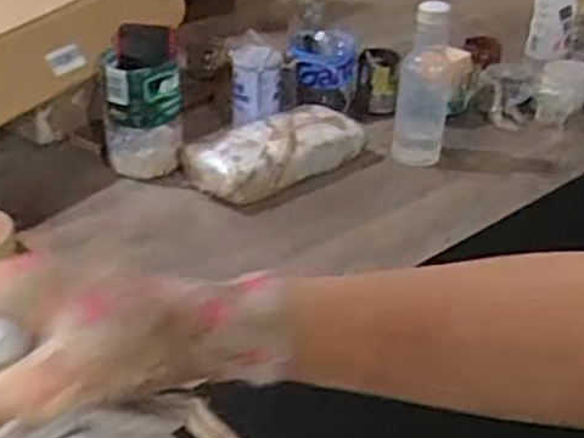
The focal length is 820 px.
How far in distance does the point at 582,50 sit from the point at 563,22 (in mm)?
152

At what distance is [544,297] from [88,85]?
89.6 cm

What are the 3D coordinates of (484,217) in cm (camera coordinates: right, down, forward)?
(25.3, -0.2, 110.4)

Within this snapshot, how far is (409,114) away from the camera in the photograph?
4.010ft

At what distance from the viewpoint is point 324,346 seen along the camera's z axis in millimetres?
350

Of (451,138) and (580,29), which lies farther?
(580,29)

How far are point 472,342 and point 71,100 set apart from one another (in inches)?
36.49

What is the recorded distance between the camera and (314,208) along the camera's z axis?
1.08m

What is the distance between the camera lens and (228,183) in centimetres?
104.7

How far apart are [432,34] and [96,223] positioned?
517 millimetres

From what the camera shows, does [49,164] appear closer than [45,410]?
No

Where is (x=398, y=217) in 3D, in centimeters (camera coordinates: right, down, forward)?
(14.1, -0.2, 110.3)

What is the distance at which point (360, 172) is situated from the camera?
1.15 metres

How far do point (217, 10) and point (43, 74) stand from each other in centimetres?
80.9

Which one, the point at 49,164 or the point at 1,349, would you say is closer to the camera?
the point at 1,349

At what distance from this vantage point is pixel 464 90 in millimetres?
1310

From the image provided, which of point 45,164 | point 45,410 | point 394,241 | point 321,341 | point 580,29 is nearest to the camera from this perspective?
point 45,410

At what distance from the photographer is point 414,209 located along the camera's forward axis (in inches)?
44.12

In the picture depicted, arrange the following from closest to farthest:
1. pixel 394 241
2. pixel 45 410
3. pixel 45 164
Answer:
pixel 45 410 → pixel 394 241 → pixel 45 164

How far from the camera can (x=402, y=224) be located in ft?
3.59

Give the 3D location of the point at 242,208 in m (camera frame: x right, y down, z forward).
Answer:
(-0.066, -0.014, 1.076)

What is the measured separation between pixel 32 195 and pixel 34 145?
0.280 ft

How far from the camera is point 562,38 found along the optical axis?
1499 mm
